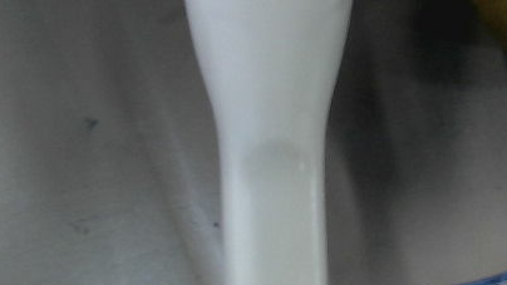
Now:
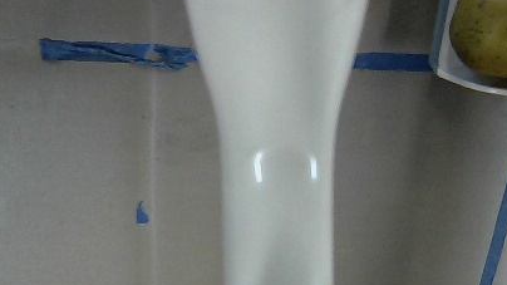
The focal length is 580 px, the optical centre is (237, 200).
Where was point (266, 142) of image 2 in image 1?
moved
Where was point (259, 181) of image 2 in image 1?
moved
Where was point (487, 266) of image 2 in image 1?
out of view
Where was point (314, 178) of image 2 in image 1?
moved
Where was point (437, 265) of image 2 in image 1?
out of view
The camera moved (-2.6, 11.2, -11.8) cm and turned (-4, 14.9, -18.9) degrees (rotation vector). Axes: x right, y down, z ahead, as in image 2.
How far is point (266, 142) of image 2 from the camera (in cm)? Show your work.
Match in image 1: it moved, so can't triangulate
Depth ~ 12.4 cm
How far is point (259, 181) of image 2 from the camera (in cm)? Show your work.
Match in image 1: it moved, so can't triangulate
Depth ~ 12.5 cm
